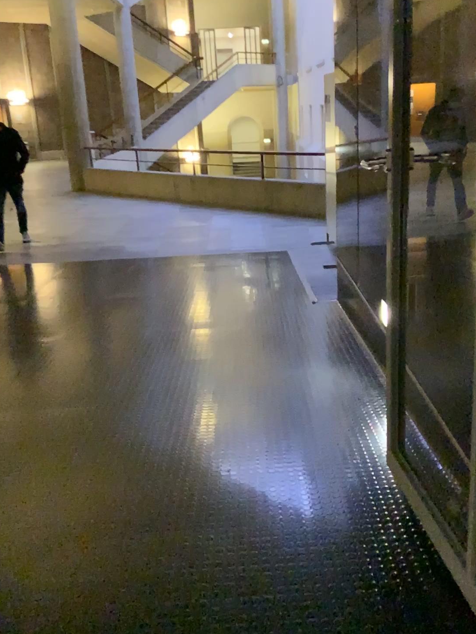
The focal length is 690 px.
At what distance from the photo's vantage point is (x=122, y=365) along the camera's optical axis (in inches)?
151

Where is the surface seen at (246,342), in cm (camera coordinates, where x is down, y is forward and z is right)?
(15, 412, 5)

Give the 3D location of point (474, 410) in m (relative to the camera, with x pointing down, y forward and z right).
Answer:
(0.21, 1.57, 0.54)

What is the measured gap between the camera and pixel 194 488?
249 cm

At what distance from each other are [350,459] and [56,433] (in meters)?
1.28

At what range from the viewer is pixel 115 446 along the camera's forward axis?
114 inches

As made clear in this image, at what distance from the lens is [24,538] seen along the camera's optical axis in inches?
87.8

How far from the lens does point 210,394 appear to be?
11.2 feet

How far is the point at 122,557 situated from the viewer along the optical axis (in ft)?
6.86

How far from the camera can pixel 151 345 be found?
4116mm

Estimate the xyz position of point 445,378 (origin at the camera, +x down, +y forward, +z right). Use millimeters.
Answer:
(244, 2742, 827)

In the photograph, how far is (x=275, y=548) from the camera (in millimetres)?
2091

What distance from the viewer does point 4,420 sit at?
3.17m

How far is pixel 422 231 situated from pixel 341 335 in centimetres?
141

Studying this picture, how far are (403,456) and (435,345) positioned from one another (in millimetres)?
675

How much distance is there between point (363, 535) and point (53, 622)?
3.02ft

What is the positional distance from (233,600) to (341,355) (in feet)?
7.05
